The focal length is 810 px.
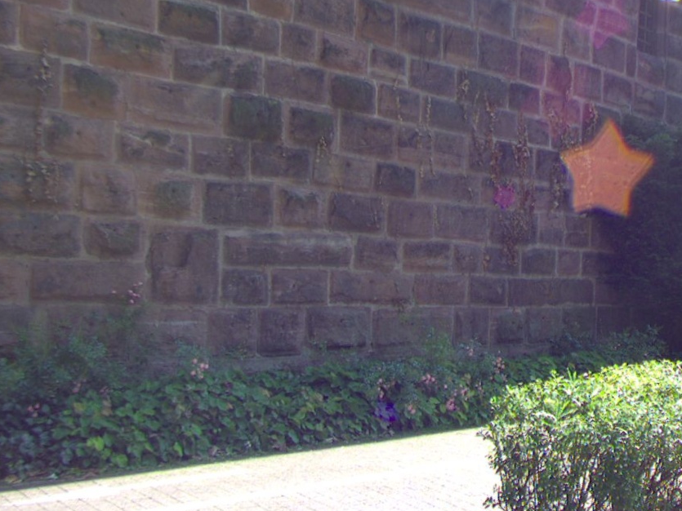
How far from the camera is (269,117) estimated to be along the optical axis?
26.1 feet

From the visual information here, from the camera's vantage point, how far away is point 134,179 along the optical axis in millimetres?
7364

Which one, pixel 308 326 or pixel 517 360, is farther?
pixel 517 360

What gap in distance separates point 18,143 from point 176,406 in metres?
2.45

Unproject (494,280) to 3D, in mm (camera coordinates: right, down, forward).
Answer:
(1898, 296, 9813)

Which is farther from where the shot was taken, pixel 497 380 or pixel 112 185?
pixel 497 380

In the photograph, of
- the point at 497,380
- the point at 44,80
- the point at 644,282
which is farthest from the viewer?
the point at 644,282

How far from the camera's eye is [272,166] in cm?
810

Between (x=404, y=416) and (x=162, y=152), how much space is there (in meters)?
3.09

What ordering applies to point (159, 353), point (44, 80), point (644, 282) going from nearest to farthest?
1. point (44, 80)
2. point (159, 353)
3. point (644, 282)

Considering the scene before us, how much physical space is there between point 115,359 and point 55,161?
1.67m

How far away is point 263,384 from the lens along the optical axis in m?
7.31

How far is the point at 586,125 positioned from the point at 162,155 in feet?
19.6

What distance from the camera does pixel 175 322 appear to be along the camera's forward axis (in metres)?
7.54

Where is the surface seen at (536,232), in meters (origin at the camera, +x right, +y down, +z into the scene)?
(2.50, -0.29, 10.18)

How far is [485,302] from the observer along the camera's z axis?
972cm

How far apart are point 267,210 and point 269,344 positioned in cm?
126

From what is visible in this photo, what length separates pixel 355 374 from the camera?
718 centimetres

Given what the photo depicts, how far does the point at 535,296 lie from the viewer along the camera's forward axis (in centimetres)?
1019

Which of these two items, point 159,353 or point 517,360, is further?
point 517,360

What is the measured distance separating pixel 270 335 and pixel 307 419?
1.53 m

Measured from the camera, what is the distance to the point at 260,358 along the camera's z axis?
26.4ft

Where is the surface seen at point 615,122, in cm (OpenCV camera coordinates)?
(382, -178, 1099)
